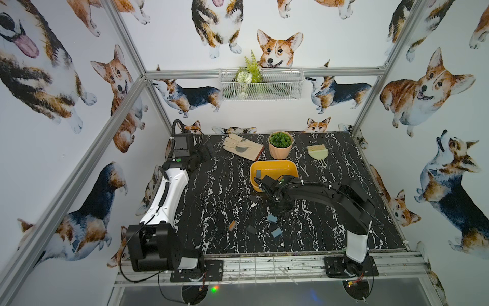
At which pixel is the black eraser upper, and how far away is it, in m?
(252, 198), 0.960 m
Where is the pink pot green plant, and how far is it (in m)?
(280, 143), 1.043 m
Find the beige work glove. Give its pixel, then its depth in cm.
(234, 143), 117.4 cm
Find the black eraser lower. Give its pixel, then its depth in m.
(250, 228), 0.856 m
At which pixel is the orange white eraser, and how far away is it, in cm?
(232, 225), 86.5 cm
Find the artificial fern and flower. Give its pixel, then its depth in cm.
(249, 76), 82.9 cm
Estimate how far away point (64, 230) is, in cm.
54.0
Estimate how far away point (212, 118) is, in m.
1.179
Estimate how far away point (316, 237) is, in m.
0.836
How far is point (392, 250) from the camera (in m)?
0.821
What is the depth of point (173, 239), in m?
0.436
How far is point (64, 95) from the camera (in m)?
0.547
